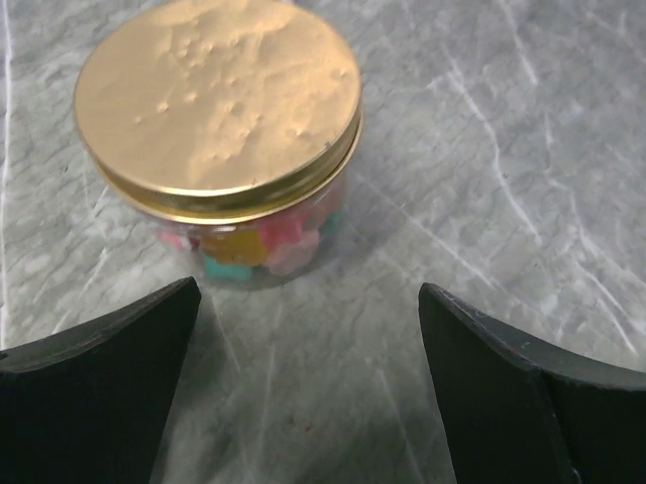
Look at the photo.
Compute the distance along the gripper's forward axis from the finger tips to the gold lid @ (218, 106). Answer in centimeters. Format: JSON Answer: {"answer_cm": 2}
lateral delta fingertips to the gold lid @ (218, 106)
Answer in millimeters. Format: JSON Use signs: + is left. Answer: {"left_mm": 24}
